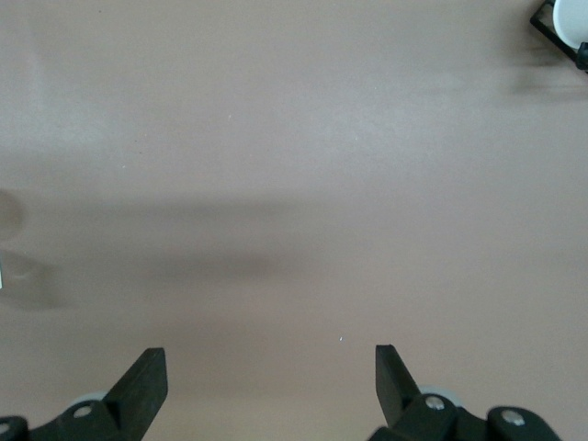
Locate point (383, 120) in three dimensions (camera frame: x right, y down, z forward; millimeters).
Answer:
(131, -152, 534)

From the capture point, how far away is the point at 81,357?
24.75 inches

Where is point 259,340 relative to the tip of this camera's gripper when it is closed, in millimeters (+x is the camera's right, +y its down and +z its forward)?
(-52, 142, 442)

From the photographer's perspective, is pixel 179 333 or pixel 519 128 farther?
pixel 179 333

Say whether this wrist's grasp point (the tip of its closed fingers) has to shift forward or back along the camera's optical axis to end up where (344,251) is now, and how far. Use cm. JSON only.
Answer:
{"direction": "forward", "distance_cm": 40.8}

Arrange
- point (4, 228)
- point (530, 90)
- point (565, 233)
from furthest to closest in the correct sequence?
point (4, 228), point (565, 233), point (530, 90)

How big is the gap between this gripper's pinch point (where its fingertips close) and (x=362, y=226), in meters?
0.419

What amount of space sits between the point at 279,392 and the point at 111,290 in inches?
13.38

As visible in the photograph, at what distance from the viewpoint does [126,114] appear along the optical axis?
1.806 feet

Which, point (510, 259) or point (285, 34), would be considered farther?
point (510, 259)

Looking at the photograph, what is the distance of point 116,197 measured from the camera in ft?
1.884

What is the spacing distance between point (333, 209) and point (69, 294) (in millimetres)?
476

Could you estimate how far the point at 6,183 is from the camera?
1.899ft

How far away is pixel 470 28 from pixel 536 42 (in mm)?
95

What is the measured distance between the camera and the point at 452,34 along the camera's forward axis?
0.508m

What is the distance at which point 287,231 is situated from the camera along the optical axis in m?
0.570

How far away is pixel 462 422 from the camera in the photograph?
100mm

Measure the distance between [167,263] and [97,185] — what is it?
169 millimetres

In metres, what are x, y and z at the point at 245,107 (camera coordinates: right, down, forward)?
(-0.077, -0.175, 0.540)

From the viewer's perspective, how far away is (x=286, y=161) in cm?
55.1

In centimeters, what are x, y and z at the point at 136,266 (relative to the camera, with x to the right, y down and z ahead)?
(-26.8, 7.5, 59.4)

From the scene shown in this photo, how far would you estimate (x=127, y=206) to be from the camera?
0.576m

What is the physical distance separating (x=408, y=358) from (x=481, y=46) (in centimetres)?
50.0

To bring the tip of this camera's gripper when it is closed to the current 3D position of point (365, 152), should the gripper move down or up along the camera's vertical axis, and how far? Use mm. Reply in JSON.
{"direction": "up", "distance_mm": 165}

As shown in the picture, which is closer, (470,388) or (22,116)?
(22,116)

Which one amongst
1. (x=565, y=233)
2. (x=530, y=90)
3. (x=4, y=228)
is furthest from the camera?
(x=4, y=228)

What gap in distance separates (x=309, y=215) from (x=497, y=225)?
0.295m
